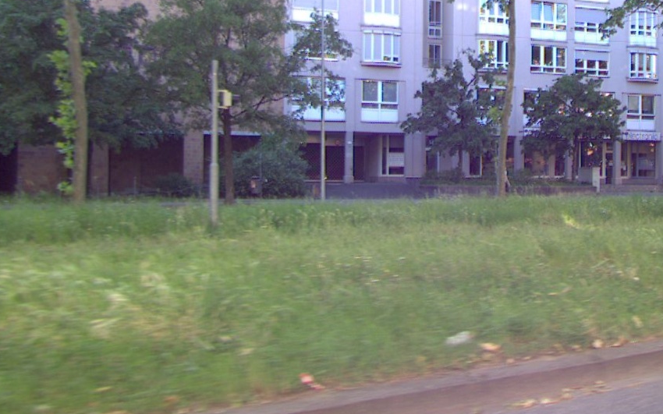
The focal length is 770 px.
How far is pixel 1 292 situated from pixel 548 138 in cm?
4729

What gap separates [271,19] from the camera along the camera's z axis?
30.8 meters

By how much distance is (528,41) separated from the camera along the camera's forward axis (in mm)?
47058

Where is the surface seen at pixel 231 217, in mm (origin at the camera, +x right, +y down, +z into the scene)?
(-1975, 191, 16139)

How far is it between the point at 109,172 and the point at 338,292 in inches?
1617

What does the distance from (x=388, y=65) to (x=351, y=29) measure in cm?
301

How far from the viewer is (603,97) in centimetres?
4061

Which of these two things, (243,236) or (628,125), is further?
(628,125)

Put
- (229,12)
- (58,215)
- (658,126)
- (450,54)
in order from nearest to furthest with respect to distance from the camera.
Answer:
(58,215) < (229,12) < (450,54) < (658,126)

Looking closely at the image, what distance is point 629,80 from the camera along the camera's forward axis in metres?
48.7

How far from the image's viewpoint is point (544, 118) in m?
41.1

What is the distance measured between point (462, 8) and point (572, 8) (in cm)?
779

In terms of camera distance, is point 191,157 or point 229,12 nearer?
point 229,12

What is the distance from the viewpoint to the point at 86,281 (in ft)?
23.2

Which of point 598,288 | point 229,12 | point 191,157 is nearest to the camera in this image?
point 598,288

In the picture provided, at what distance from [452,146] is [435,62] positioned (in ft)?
15.2

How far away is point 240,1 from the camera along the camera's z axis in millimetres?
28524

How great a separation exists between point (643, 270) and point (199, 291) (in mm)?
4694

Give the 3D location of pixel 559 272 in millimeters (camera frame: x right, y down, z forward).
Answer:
(2428, 675, 7948)

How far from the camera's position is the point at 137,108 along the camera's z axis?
114ft

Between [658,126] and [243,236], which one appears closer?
[243,236]

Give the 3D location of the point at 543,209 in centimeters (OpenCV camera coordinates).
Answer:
(533, 8, 1881)

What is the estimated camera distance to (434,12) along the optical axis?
48.6 m
